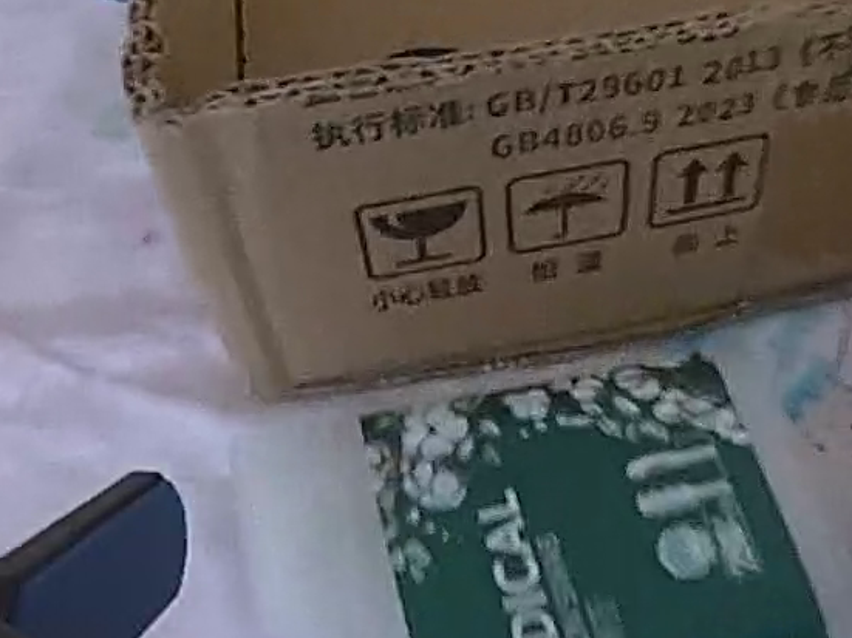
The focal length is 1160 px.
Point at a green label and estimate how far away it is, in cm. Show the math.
Location: (596, 566)
Opposite edges: (403, 603), (779, 508)
Size in pixels = √((779 - 403)² + (603 - 508)²) = 388 px
Actual size ≈ 5.3 cm
Distance from the camera = focal length × actual size / size in pixels = 1160 × 5.3 / 388 = 15.8 cm
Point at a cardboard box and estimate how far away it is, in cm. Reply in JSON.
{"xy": [484, 113], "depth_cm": 16.6}
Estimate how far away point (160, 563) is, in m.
0.12
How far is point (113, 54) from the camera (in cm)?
27.5
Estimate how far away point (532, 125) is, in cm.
17.0
